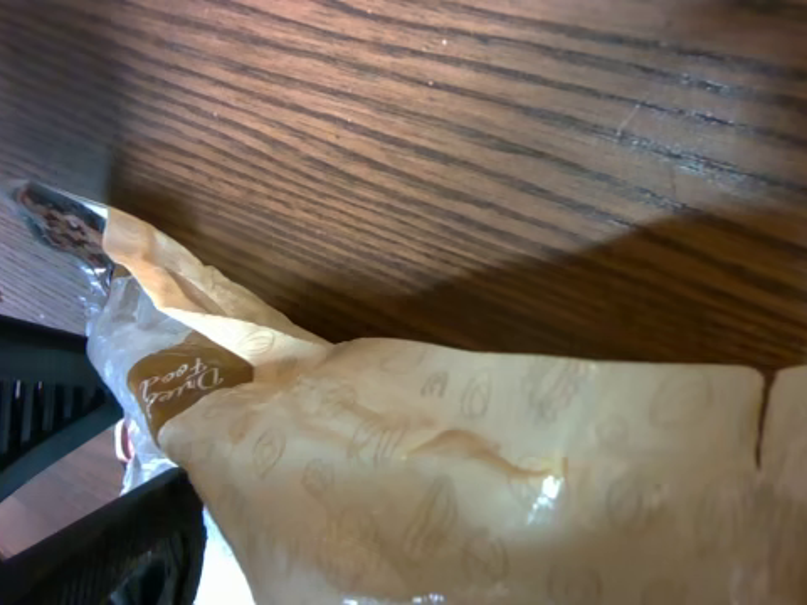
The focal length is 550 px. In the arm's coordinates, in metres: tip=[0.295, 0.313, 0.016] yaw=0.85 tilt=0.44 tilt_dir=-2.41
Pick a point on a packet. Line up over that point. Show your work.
Packet: pixel (422, 473)
Going straight down, the gripper lands at: (481, 499)
Offset right in the picture ≈ -0.007 m
Offset up in the picture ≈ 0.010 m
Picture right, in the arm's axes = (cos(yaw), sin(yaw)) = (cos(0.85), sin(0.85)) = (0.660, 0.751)
Picture up, in the arm's axes = (-sin(yaw), cos(yaw)) = (-0.751, 0.660)
Move = offset right × picture right + offset up × picture up = -0.007 × (0.660, 0.751) + 0.010 × (-0.751, 0.660) = (-0.012, 0.001) m
Target = tip + move = (0.295, 0.313) + (-0.012, 0.001) = (0.283, 0.314) m
Length of the move = √((-0.012)² + 0.001²) = 0.012 m
Already lined up (within 0.02 m)? 0.012 < 0.02, so yes
